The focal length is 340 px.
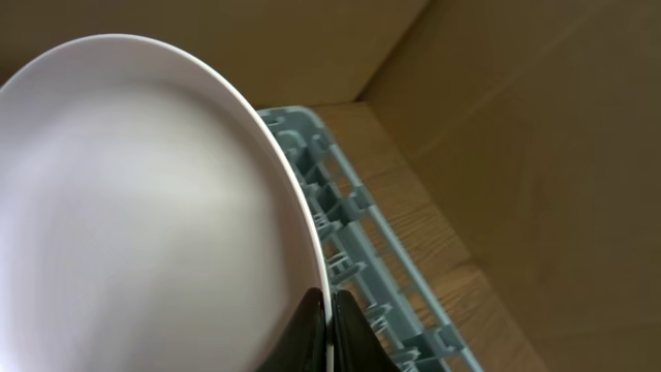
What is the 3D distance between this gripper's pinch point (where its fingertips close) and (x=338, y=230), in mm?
320

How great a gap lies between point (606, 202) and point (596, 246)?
69 millimetres

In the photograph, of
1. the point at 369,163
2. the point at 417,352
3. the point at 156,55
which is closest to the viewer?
the point at 156,55

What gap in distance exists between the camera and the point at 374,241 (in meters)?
0.395

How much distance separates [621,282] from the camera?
46.5cm

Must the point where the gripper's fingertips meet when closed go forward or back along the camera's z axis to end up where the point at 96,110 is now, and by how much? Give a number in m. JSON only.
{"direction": "forward", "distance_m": 0.028}

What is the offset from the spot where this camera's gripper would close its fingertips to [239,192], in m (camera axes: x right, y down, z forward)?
(-0.030, -0.032, 0.020)

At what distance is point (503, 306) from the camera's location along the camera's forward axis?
1.939 ft

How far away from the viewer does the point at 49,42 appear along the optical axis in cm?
29.4

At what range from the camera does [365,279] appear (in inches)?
15.65

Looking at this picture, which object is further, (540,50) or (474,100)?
(474,100)

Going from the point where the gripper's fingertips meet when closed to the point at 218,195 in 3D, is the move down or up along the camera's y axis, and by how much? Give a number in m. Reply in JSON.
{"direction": "up", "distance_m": 0.031}

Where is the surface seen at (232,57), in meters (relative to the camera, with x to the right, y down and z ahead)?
(-0.120, -0.161, 0.425)

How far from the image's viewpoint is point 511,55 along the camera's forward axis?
495 millimetres

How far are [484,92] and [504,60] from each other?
0.177ft

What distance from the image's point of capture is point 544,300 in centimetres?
54.8

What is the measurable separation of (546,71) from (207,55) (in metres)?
0.460

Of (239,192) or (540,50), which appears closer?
(239,192)

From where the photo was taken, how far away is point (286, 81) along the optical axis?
0.526 m

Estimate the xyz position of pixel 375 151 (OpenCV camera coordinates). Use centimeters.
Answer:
(9.4, -6.4, 65.4)

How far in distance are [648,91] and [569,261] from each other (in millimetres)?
255

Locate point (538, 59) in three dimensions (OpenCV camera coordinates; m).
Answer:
(0.301, -0.177, 0.472)

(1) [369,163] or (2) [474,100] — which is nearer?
(2) [474,100]

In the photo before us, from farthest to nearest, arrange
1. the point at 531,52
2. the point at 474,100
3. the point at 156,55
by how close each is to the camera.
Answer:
the point at 474,100
the point at 531,52
the point at 156,55

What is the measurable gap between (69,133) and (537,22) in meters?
0.555

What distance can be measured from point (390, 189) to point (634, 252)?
0.352 m

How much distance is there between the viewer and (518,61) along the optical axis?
1.609 ft
